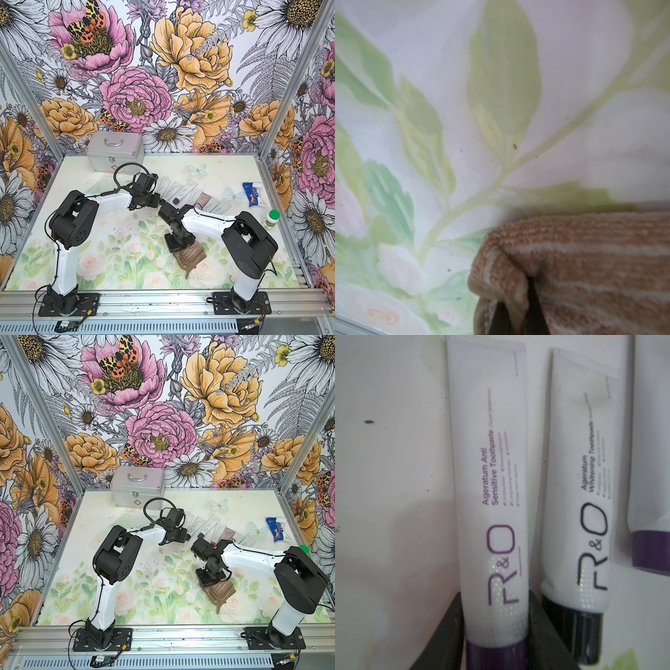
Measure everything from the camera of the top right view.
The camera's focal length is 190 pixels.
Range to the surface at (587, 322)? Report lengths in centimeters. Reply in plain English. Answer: From the lens, the surface at (587, 322) is about 7.8 cm away.
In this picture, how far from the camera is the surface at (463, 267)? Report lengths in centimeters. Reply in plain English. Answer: The camera is separated from the surface at (463, 267) by 11.2 cm.
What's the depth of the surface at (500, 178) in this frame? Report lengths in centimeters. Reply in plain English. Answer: The surface at (500, 178) is at a depth of 8.1 cm.
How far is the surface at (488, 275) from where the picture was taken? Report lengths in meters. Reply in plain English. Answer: In camera coordinates, the surface at (488, 275) has a depth of 0.080 m.
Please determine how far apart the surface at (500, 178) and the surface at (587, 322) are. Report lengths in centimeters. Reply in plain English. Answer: A straight line from the surface at (500, 178) to the surface at (587, 322) would be 7.0 cm long.
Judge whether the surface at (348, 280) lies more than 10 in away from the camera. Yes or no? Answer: no
